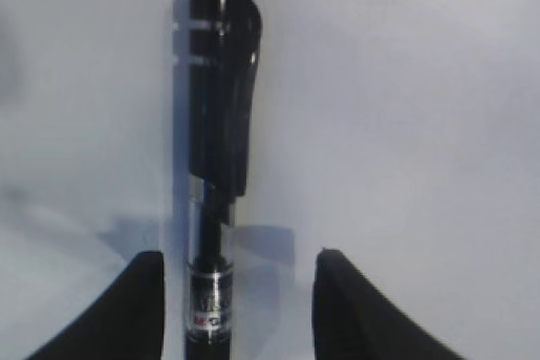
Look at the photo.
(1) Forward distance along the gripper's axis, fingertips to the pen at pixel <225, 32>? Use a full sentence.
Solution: Depth-wise, along the approach, the pen at pixel <225, 32> lies in front of the fingers by 0.8 cm.
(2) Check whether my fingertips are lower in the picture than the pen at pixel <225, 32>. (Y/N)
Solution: Y.
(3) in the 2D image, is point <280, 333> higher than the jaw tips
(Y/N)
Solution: N.
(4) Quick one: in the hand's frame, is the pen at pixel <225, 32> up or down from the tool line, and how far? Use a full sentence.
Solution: The up/down offset of the pen at pixel <225, 32> from the tool axis, in the tool frame, is 5.8 cm up.
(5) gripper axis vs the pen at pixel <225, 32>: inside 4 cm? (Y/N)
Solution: N
